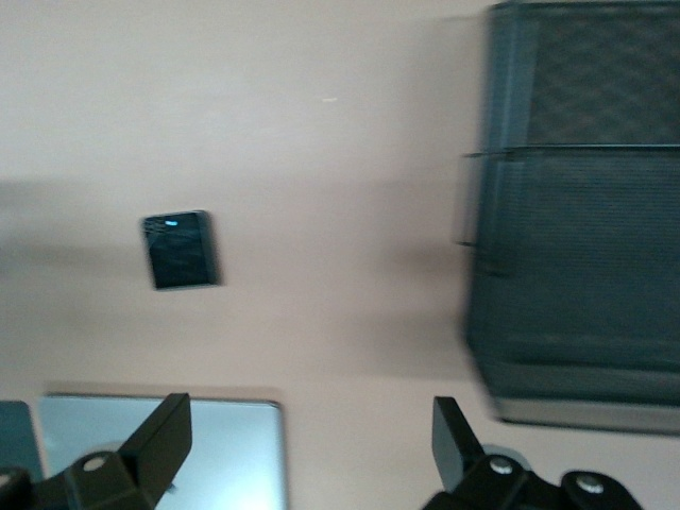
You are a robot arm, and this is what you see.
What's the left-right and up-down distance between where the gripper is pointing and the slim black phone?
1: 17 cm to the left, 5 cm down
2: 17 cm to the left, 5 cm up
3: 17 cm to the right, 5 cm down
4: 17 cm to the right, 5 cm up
2: 17 cm to the left, 5 cm up
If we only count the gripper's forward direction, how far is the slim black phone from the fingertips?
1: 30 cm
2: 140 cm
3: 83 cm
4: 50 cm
1: 30 cm
